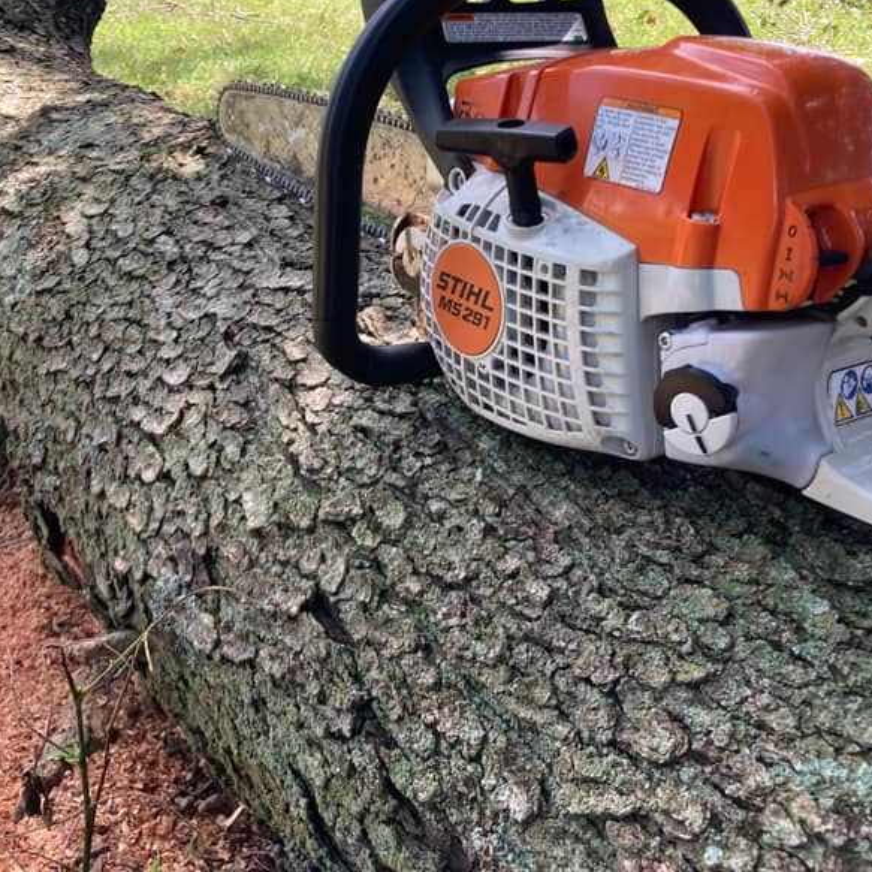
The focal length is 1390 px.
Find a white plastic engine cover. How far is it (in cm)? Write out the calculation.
Pixel: (539, 322)
Edge pixels: (443, 193), (643, 456)
Apparent size = sqrt((643 - 443)^2 + (456 - 193)^2) = 330 px
Real size ≈ 15.7 cm
Depth = focal length * real size / apparent size = 1390 * 15.7 / 330 = 66.1 cm
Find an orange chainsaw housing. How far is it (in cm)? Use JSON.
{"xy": [733, 157], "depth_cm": 59.9}
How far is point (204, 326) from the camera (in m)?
0.854
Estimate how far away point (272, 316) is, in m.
0.844
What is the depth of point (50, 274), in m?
0.970
